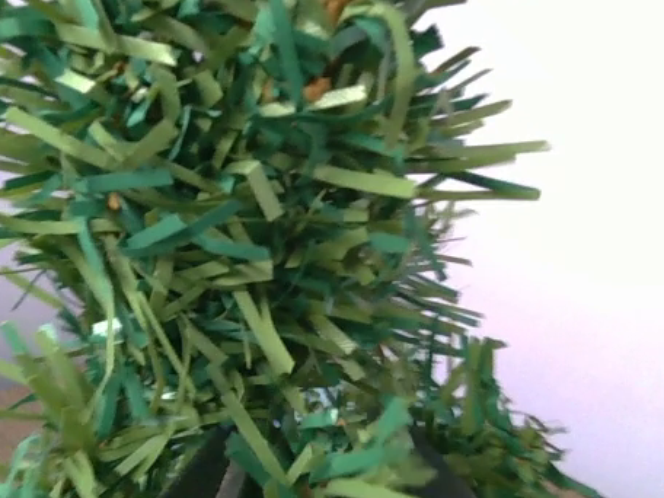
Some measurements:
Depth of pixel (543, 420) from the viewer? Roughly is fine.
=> approx. 65 centimetres
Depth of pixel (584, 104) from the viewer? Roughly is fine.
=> approx. 55 centimetres
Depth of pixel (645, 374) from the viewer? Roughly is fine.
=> approx. 57 centimetres
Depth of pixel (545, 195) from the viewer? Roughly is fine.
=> approx. 60 centimetres
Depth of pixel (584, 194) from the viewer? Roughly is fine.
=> approx. 57 centimetres
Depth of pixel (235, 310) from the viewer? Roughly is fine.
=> approx. 10 centimetres
